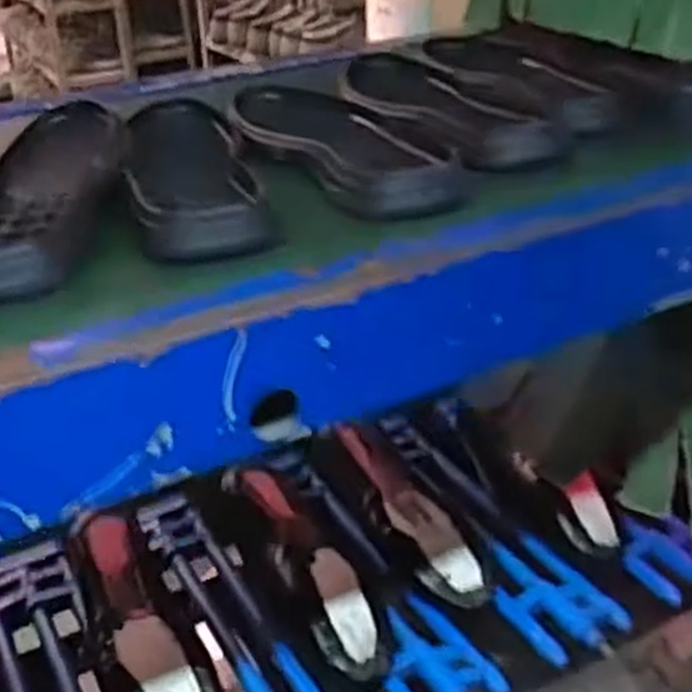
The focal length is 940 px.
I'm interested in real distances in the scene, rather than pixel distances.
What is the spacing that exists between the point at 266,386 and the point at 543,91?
14.96 inches

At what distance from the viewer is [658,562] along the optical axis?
3.133 ft

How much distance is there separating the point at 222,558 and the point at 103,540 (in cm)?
15.6

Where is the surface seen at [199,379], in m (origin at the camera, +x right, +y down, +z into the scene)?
(-0.069, 0.016, 0.437)

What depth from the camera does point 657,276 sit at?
0.584 metres

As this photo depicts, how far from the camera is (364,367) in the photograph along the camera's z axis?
0.487m

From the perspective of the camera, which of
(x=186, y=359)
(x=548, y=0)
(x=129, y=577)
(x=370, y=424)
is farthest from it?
(x=370, y=424)

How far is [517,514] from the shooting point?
1.092m

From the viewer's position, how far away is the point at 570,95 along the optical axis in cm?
69.8

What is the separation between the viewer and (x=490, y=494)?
1094 millimetres

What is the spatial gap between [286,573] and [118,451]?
1.492 feet

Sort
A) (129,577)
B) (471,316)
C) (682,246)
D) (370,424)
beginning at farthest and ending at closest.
(370,424) > (129,577) > (682,246) > (471,316)

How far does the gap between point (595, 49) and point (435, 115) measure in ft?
0.827

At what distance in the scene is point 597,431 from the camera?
0.965m

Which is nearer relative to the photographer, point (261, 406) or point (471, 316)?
point (261, 406)

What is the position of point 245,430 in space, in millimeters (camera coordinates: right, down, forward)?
(-50, 42, 460)

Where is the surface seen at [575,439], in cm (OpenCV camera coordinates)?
(23.7, 9.6, 98.0)

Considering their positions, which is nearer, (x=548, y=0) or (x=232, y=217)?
(x=232, y=217)

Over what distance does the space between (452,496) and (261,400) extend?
0.620 metres

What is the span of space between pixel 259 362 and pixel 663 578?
25.20 inches

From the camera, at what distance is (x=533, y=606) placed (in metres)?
0.899

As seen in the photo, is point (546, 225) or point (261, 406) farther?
point (546, 225)

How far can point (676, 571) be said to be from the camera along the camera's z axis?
0.954 metres
